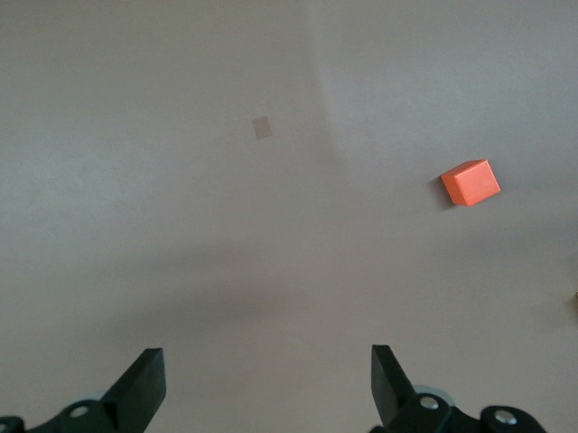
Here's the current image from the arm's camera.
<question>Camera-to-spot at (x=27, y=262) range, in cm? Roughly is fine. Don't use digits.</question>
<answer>Fifty-five centimetres.</answer>
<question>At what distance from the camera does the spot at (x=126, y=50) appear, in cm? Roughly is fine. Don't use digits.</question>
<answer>Fifty-one centimetres.</answer>
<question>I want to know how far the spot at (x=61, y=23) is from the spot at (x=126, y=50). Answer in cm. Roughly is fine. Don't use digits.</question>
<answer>Ten centimetres.</answer>
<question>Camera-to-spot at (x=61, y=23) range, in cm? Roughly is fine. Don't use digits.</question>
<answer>Fifty centimetres.</answer>
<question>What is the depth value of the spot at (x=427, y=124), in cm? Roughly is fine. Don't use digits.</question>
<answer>Fifty-one centimetres.</answer>
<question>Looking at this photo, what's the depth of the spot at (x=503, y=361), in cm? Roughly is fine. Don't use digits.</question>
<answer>Fifty-five centimetres.</answer>
